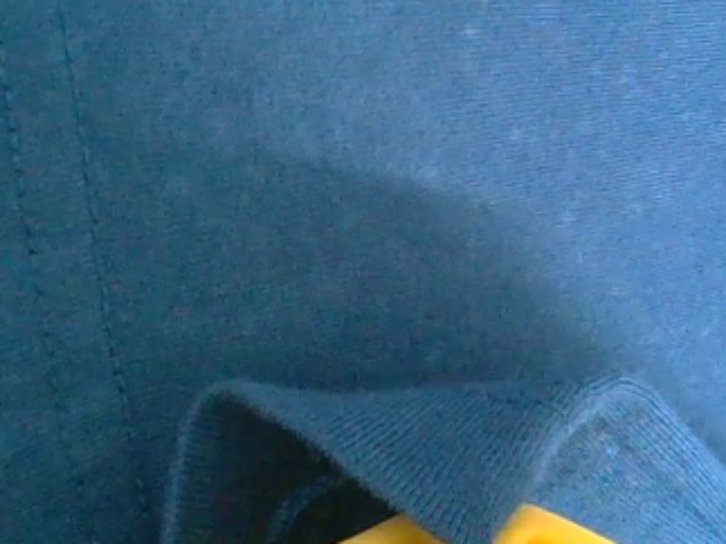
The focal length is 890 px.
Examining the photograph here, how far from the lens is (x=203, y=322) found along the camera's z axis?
0.120m

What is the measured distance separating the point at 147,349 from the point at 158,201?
0.064ft

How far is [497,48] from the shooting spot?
0.419ft

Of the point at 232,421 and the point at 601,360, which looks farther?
the point at 601,360

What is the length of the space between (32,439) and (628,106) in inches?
3.91

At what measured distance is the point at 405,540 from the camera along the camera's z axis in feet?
0.274

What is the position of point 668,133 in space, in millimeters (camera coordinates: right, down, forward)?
(52, -23, 144)

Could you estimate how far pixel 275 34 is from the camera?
11.4 centimetres

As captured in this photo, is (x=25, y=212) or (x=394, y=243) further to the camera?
(x=394, y=243)

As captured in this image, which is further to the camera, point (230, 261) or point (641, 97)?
point (641, 97)

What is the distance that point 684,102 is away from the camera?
14.4 cm

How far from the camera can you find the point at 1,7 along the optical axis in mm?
101

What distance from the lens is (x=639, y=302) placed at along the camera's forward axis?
148 mm

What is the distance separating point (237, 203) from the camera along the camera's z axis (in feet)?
0.388

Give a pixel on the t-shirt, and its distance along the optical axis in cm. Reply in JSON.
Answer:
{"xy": [475, 43], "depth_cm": 12.6}

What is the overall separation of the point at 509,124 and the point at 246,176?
41 millimetres

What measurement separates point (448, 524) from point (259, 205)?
5.3cm

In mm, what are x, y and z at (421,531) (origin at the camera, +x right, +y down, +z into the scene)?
(6, 24, 84)

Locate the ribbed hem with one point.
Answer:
(500, 461)
